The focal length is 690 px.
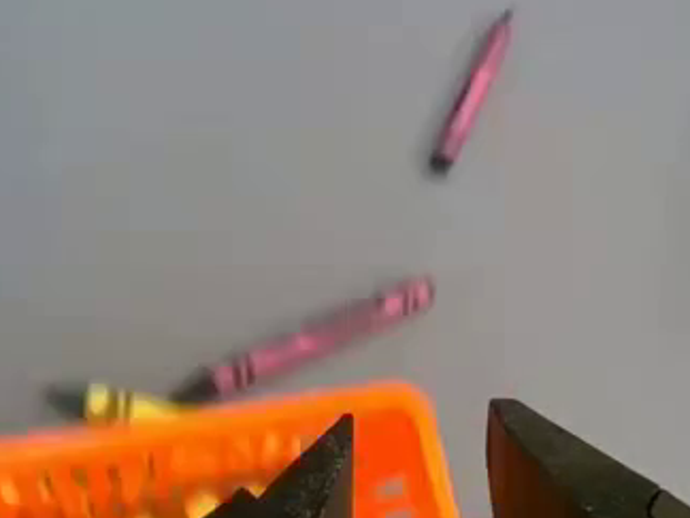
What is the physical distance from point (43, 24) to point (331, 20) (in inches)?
4.14

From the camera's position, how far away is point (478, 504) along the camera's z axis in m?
0.212

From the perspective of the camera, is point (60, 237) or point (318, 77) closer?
point (60, 237)

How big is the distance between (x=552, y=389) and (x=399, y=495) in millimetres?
97

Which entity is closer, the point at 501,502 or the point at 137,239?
the point at 501,502

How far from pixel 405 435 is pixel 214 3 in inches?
7.19

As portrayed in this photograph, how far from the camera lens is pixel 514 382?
0.770 feet

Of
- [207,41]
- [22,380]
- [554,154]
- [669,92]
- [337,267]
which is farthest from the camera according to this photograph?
[669,92]

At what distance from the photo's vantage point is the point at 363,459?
0.165 m

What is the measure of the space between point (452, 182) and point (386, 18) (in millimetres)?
76

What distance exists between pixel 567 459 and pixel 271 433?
8.5cm

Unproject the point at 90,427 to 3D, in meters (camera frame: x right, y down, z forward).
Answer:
(-0.070, 0.046, 0.186)

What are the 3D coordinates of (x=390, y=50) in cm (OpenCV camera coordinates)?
(1.8, -8.2, 28.1)

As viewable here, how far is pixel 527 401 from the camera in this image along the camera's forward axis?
9.17 inches

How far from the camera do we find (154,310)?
0.207 metres

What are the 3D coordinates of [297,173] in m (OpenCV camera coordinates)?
(-0.017, -0.029, 0.243)

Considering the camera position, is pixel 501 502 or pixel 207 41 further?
pixel 207 41

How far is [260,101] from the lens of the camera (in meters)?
0.251

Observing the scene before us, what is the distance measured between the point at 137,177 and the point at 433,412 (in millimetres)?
121

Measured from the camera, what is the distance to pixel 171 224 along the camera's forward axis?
0.220 m

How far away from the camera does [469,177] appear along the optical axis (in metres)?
0.266

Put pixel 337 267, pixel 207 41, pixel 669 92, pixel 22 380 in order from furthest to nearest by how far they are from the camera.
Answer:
1. pixel 669 92
2. pixel 207 41
3. pixel 337 267
4. pixel 22 380

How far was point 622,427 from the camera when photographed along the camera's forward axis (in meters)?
0.240
